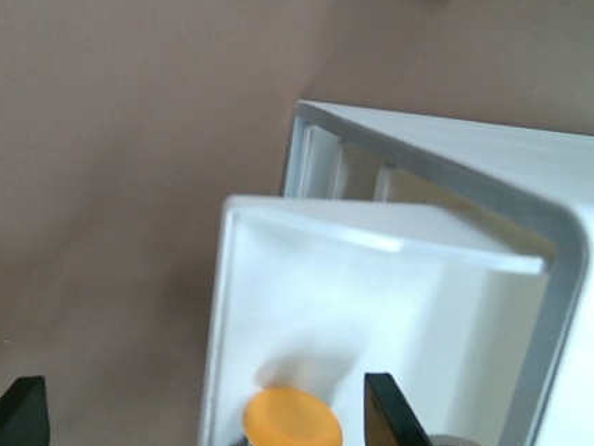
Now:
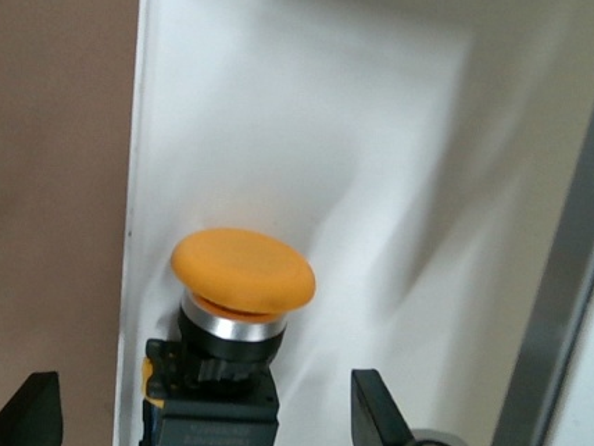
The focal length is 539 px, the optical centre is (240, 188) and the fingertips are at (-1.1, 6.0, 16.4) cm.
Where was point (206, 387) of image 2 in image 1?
out of view
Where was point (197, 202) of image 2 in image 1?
[260, 371]
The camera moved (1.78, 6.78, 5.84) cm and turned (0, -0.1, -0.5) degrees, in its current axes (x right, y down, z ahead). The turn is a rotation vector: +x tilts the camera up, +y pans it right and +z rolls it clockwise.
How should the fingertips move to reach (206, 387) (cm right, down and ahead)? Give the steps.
Same point in image 1: out of view, so can't triangulate
Depth ≈ 13.9 cm
Right of the camera = (x - centre x) * depth / focal length = (206 - 240) * 13.9 / 539 = -0.9 cm
Down from the camera = (y - centre y) * depth / focal length = (387 - 188) * 13.9 / 539 = 5.1 cm
From the fingertips = (right, down, depth) - fingertips = (-0.9, 5.1, 13.9) - (-1.1, 6.0, 16.4) = (0.2, -0.9, -2.5) cm
Between the fingers? maybe
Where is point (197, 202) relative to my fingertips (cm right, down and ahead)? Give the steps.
Same point in image 1: (260, 371)
Lens distortion: small
Without the rotation = (260, 371) rotated by (0, 0.1, 0.5) degrees = (259, 371)
Shift in y = 371 - 202 = 169 px
Pixels from centre = 371 - 188 = 183 px
Depth = (focal length * move down - pixels from centre * move ahead) / shift = (539 * 6.78 - 183 * 5.84) / 169 = (3654.42 - 1068.72) / 169 = 2585.7 / 169 = 15.3 cm
Right of the camera = (x - centre x) * depth / focal length = (197 - 240) * 15.3 / 539 = -1.2 cm
Down from the camera = (y - centre y) * depth / focal length = (202 - 188) * 15.3 / 539 = 0.4 cm
From the fingertips = (right, down, depth) - fingertips = (-1.2, 0.4, 15.3) - (-1.1, 6.0, 16.4) = (-0.1, -5.6, -1.1) cm
Between the fingers? no
